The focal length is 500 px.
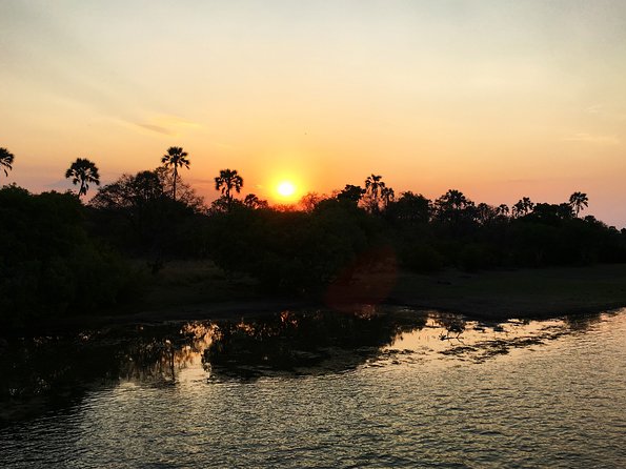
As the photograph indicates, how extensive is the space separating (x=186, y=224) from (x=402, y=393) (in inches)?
2069

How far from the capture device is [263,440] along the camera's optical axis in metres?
17.1

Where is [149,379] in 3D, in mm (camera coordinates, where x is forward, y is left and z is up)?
(24883, 7983, -7094)

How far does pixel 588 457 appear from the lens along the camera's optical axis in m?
15.0

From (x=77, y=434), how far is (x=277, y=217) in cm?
3905

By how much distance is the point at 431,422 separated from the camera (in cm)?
1826

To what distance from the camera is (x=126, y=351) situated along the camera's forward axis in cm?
3102

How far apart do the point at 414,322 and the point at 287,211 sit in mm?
21605

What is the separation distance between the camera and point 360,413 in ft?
63.4

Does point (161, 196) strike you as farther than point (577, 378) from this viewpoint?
Yes

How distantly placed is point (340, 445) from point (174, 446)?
17.9ft

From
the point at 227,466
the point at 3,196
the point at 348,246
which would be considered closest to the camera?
the point at 227,466

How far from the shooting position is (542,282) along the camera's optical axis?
2664 inches

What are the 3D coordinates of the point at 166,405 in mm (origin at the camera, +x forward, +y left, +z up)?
(20732, 5970, -6991)

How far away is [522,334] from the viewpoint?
3443cm

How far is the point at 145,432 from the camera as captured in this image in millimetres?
17806

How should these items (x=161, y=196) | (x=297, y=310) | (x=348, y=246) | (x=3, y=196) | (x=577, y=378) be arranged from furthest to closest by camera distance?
(x=161, y=196) > (x=348, y=246) > (x=297, y=310) > (x=3, y=196) > (x=577, y=378)

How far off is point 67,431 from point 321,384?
1058cm

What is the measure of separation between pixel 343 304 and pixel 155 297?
744 inches

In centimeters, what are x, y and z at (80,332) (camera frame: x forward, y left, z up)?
(3704, 1688, -716)

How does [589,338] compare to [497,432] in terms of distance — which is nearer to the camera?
[497,432]

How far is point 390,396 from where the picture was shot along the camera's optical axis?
69.5ft
